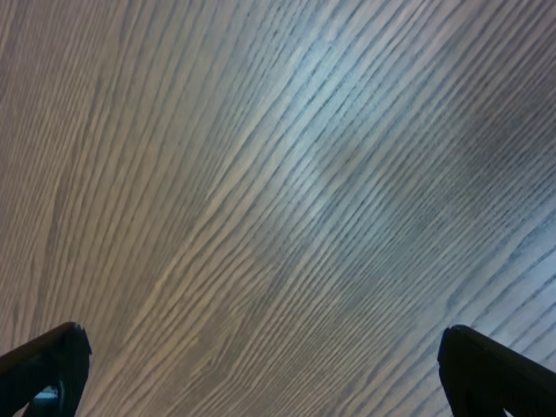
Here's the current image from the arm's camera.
What distance is point (39, 39) from the camera at?
A) 281 mm
B) 169 mm
C) 466 mm
A

Please tell me the depth of point (392, 321) as seen from the camera.
A) 2568 mm
B) 1182 mm
C) 251 mm
D) 544 mm
C

Point (366, 328) and point (234, 351): which is further from the camera?
A) point (234, 351)
B) point (366, 328)
A

What's the range from the camera to point (0, 108)?
A) 312 mm
B) 641 mm
C) 152 mm
A

Is point (485, 290) or is point (48, 387) the farther one from the camera?
A) point (485, 290)
B) point (48, 387)
A

